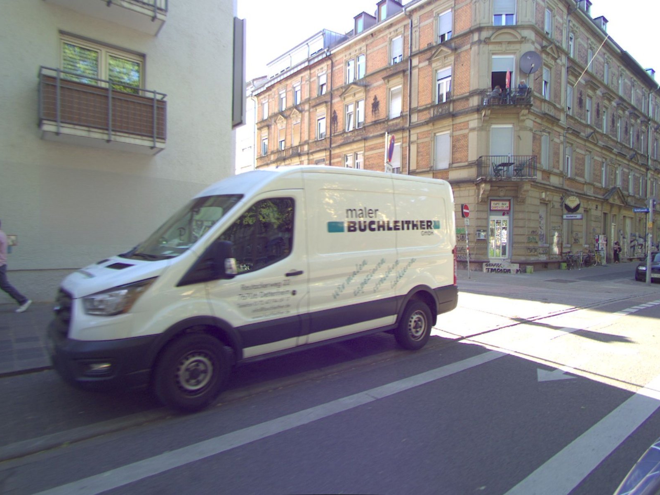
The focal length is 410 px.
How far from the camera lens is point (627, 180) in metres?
31.8

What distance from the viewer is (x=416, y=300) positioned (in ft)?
19.3

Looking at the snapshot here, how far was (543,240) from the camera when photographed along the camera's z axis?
75.4 feet

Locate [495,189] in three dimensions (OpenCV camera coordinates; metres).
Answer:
(8.65, -2.94, 21.31)

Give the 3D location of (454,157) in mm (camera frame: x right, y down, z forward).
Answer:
(6877, -4764, 22470)

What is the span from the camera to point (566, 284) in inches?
600

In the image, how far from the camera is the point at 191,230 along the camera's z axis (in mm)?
4049

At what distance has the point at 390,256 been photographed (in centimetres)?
548

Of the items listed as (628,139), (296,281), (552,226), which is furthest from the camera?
(628,139)

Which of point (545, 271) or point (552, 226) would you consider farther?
point (552, 226)

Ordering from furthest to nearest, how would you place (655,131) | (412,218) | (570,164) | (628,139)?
(655,131) → (628,139) → (570,164) → (412,218)

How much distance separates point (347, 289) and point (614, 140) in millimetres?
33211

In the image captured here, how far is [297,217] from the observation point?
455 cm

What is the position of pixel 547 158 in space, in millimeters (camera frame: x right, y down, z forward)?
(12187, -4837, 22803)

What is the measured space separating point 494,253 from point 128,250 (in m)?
20.2

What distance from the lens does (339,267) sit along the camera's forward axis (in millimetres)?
4914

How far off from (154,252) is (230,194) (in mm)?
933

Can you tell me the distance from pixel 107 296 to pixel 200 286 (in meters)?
0.77

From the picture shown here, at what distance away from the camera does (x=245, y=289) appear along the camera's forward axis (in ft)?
13.6

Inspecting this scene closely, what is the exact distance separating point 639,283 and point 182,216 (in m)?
18.5

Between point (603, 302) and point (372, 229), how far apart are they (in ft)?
27.8

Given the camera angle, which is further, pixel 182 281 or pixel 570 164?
pixel 570 164
